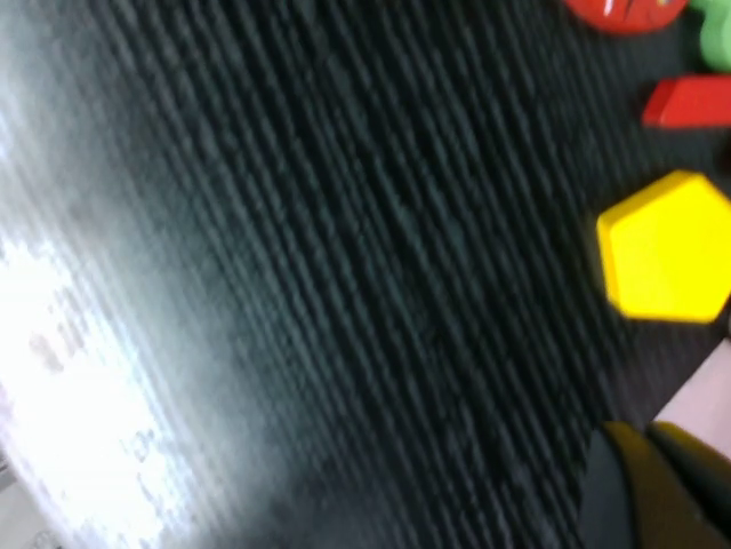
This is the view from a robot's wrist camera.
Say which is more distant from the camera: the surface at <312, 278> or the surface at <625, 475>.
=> surface at <312, 278>
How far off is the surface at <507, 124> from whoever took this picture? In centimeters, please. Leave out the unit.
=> 16.8
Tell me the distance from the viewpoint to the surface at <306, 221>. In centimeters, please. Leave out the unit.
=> 17.4
